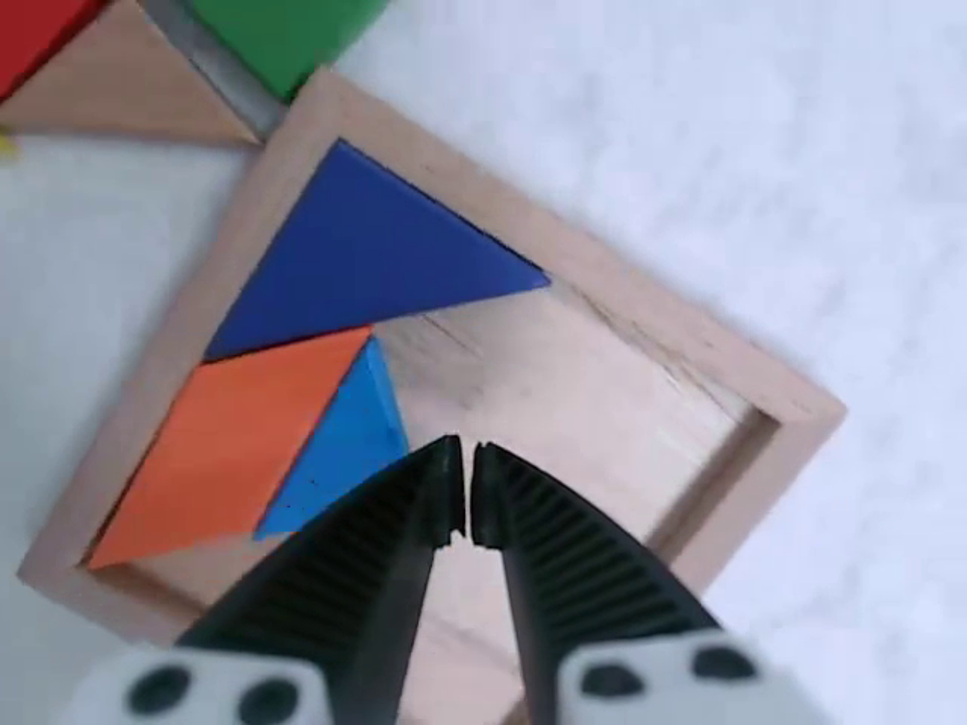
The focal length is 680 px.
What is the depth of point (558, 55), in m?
0.122
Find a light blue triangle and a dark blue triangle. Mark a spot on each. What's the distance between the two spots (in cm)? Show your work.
Light blue triangle: pixel (357, 438), depth ~ 13.2 cm
Dark blue triangle: pixel (367, 252), depth ~ 12.1 cm
Difference across the image ~ 3.5 cm
Depth difference = 13.2 - 12.1 = 1.1 cm
Straight-line distance = sqrt(difference across the image**2 + depth difference**2) = sqrt(3.5**2 + 1.1**2) = 3.7 cm
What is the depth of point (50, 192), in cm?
12.4
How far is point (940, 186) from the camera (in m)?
0.131
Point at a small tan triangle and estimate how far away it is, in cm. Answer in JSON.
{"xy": [118, 79], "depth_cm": 11.3}
